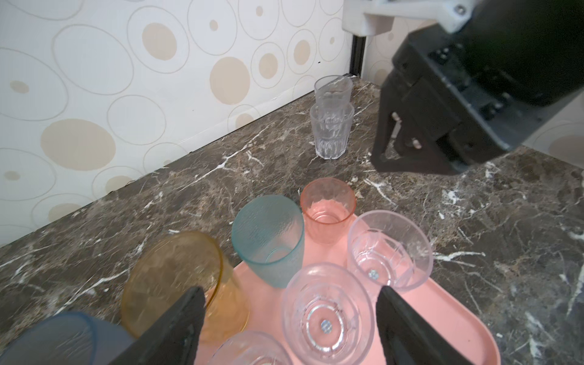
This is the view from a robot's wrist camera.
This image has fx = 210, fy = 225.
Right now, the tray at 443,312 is 0.261 m from the gripper tips.
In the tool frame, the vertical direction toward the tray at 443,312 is down.
